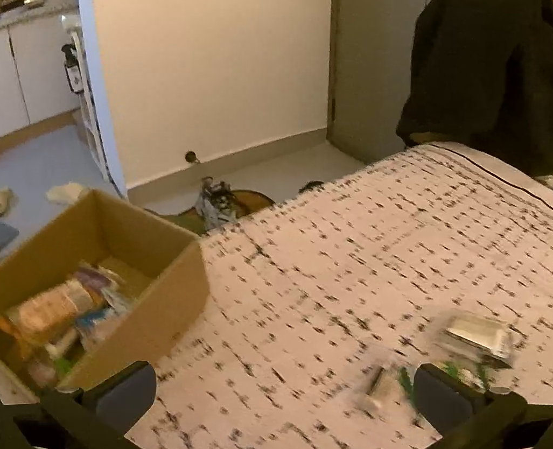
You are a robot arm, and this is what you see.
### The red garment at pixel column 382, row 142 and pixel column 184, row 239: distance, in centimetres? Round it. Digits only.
no red garment visible

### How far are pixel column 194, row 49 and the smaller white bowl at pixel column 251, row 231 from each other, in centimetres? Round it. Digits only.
not in view

